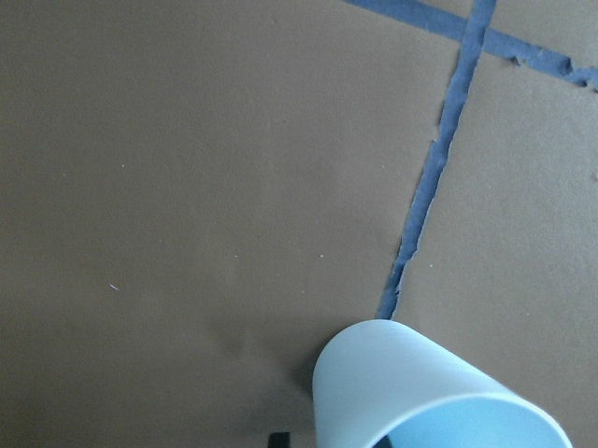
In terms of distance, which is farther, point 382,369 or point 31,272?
point 31,272

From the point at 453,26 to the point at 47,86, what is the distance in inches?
6.62

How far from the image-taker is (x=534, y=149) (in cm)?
20.0

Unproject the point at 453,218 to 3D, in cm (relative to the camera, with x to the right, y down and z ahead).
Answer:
(7.1, -0.4, 20.0)

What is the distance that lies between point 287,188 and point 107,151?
7.5cm

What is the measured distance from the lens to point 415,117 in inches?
7.48

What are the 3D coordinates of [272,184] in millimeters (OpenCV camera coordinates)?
(-12, -18, 186)

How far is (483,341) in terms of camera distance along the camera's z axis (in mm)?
212

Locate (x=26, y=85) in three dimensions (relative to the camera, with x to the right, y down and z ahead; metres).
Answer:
(-0.106, -0.055, 0.168)

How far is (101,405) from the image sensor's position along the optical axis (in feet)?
0.63

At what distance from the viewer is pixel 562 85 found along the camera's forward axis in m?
0.20

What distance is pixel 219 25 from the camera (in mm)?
174

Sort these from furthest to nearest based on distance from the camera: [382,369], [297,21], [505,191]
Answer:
[505,191] → [297,21] → [382,369]

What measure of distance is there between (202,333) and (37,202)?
87mm

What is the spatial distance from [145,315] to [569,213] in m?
0.20

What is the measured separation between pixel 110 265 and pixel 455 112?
0.16 m

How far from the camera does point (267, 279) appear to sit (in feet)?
0.63

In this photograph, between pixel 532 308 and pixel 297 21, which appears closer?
pixel 297 21

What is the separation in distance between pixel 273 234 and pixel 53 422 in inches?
5.01

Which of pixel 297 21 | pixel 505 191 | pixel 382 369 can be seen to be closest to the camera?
pixel 382 369

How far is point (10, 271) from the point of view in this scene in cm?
17.8

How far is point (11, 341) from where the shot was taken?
0.18 meters

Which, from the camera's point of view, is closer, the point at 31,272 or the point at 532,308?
the point at 31,272
